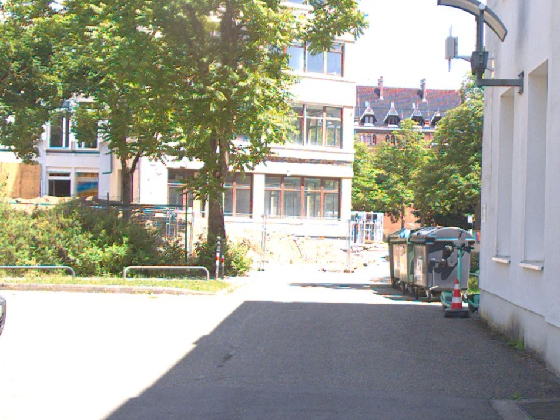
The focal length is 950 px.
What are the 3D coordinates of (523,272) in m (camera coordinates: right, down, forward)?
(3.07, 0.75, 11.71)

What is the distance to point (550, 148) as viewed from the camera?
1027 centimetres

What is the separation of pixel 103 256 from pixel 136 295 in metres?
6.77

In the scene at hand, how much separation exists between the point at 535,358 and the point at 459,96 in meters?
61.0

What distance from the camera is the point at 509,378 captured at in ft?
30.2

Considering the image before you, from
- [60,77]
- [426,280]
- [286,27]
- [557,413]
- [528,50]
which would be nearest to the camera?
[557,413]

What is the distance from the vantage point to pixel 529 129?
1161 centimetres

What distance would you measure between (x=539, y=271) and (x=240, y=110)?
17.6 m

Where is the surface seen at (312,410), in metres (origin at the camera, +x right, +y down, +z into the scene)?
(0.27, 1.54, 7.63)

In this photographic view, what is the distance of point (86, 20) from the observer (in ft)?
97.5

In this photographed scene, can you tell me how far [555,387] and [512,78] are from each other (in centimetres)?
533

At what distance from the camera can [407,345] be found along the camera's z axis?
1176 cm

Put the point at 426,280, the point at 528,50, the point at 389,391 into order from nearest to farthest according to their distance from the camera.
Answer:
the point at 389,391 → the point at 528,50 → the point at 426,280

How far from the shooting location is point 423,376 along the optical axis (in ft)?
30.9

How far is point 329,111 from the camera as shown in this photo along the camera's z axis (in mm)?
58377

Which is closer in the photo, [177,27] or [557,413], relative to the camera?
[557,413]

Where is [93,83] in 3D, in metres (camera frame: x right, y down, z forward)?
(-5.14, -3.37, 27.28)

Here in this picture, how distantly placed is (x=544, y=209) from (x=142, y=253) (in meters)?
15.8

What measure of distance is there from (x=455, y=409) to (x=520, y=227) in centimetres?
488

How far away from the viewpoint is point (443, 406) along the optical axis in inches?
307

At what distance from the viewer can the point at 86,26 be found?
29.5m

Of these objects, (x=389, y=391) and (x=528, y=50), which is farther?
(x=528, y=50)

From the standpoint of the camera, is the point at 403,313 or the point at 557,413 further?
the point at 403,313
